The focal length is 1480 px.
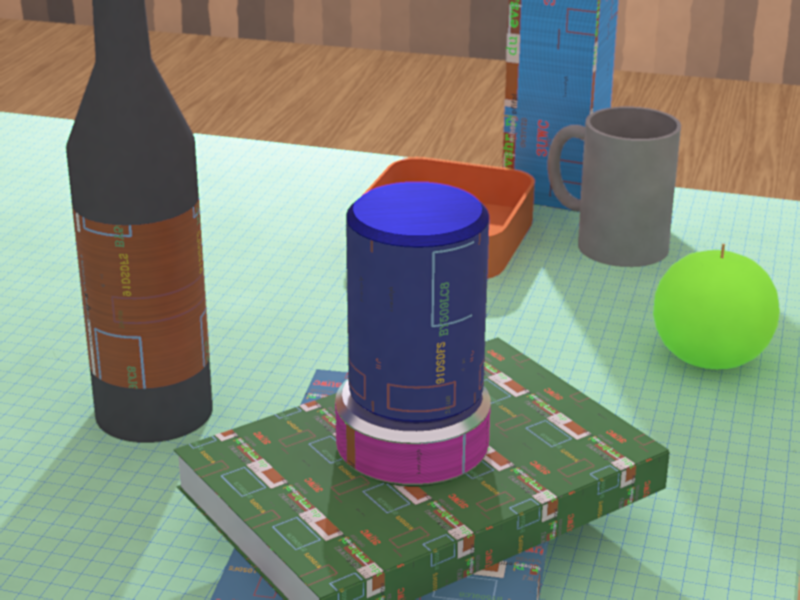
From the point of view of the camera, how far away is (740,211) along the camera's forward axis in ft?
4.067

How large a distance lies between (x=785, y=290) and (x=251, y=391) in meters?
0.415

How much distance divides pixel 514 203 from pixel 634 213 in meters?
0.139

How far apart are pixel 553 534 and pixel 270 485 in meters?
0.154

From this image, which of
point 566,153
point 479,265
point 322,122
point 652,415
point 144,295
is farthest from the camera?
point 322,122

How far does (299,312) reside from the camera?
1.080m

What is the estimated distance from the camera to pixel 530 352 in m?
1.029

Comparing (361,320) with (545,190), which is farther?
(545,190)

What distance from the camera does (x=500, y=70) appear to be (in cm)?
342.6

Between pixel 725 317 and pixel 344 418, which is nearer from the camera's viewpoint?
pixel 344 418

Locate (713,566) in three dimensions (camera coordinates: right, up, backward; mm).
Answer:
(173, -147, -819)

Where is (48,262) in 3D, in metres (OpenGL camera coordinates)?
(-0.273, 0.029, -1.151)

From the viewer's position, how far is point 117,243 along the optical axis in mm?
862

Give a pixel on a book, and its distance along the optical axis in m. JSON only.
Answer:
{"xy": [424, 530], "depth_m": 0.757}

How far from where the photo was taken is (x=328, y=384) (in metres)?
0.935

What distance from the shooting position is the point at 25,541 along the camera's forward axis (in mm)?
837

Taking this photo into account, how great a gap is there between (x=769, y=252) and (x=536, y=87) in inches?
8.98

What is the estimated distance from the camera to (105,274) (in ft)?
2.870

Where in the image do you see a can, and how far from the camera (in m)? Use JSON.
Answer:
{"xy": [416, 301], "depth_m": 0.743}
